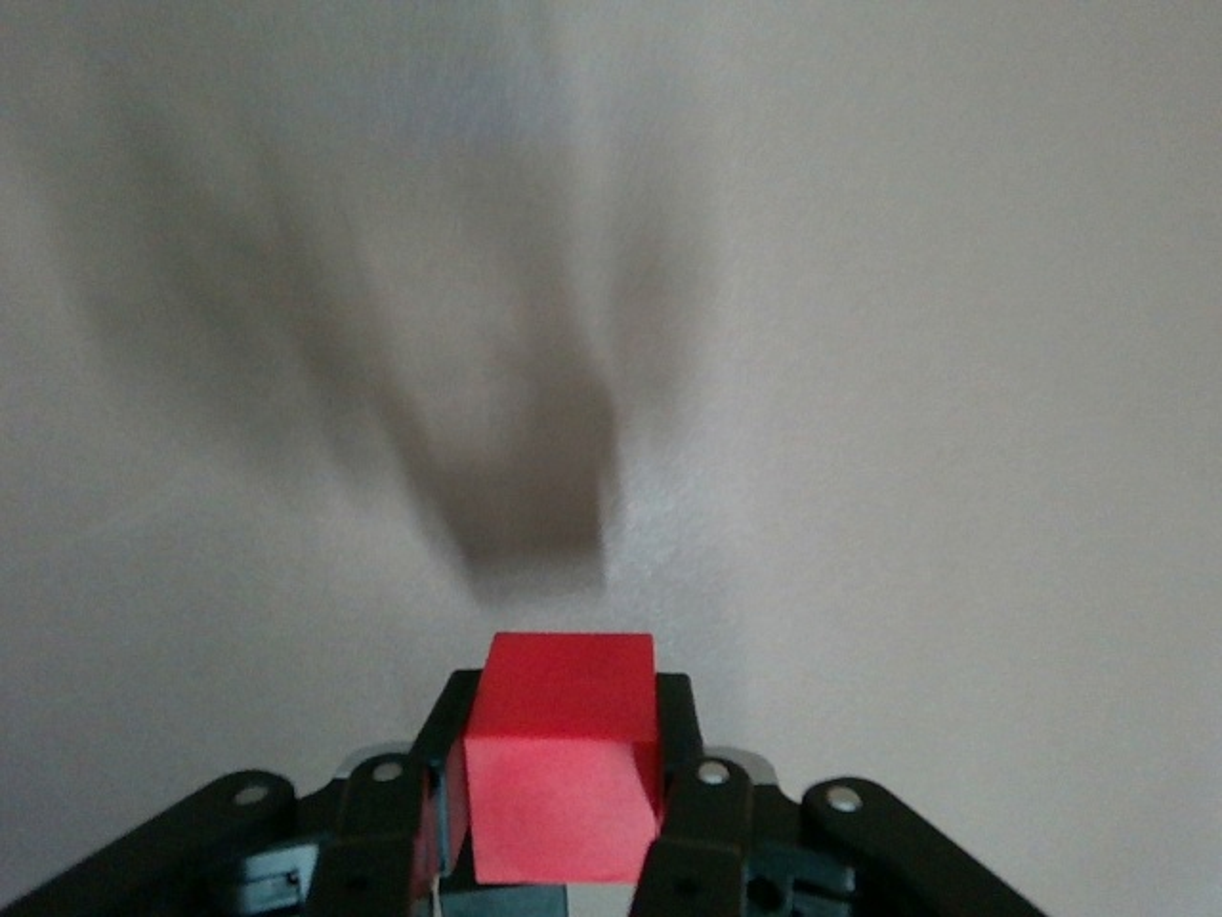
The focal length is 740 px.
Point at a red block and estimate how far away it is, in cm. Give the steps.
Location: (562, 759)
Edge pixels: (464, 759), (659, 759)
Span in pixels = 659 - 464 = 195 px
Real span: about 3.5 cm
Depth = focal length * real span / span in pixels = 740 * 3.5 / 195 = 13.3 cm
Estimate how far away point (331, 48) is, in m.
0.152
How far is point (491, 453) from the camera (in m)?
0.186
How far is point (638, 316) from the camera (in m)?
0.176
